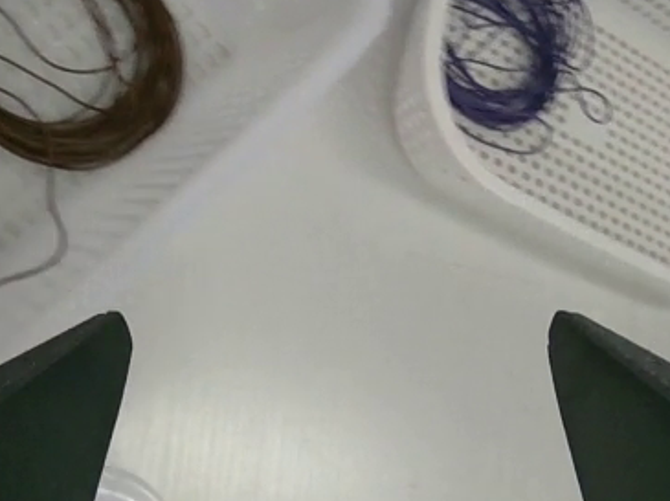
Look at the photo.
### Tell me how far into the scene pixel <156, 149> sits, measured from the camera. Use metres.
0.385 m

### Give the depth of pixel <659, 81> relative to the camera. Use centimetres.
56.1 cm

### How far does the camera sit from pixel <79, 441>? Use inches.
4.9 in

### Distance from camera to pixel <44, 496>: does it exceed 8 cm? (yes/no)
yes

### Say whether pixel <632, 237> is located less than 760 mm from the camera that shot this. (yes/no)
yes

